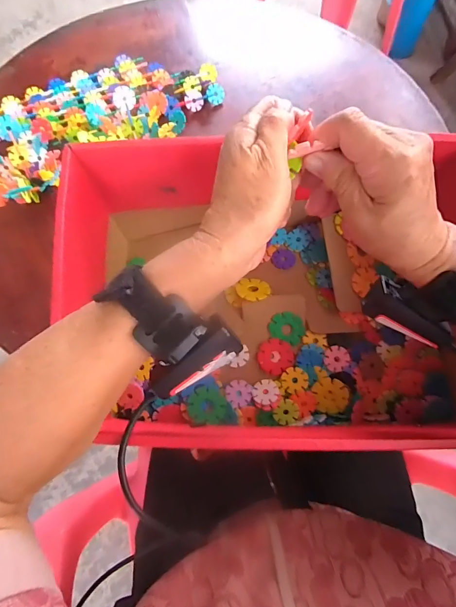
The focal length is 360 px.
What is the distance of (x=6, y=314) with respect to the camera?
0.47 m

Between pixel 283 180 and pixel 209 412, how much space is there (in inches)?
10.94

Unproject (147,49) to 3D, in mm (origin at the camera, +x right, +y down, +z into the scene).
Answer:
(-149, -470, 663)

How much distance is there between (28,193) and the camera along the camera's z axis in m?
0.49

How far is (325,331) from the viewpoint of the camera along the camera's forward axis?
1.465 ft

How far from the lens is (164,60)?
65.4 centimetres

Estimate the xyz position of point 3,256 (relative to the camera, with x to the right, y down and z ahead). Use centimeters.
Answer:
(-30.7, -6.4, 48.9)

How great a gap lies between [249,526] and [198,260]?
21.6cm

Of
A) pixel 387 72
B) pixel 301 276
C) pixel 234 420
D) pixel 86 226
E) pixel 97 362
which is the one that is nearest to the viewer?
pixel 97 362

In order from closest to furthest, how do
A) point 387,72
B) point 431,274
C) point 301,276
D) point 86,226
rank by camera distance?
point 431,274, point 86,226, point 301,276, point 387,72

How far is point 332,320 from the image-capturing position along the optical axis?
0.45 metres

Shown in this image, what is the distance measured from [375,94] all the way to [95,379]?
682 millimetres

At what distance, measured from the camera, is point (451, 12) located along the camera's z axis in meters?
1.32

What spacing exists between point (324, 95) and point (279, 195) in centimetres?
53.1

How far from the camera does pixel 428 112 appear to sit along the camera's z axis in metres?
0.62

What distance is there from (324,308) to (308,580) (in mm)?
284

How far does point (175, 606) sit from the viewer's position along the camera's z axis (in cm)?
22.5

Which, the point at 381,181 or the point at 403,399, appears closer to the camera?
the point at 381,181

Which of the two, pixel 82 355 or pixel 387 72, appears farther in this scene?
pixel 387 72

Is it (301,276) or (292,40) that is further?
(292,40)

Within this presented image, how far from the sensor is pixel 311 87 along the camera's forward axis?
0.64 metres

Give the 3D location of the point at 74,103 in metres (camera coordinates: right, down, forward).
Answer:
(-0.251, -0.328, 0.585)

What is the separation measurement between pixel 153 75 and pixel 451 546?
1.14 m
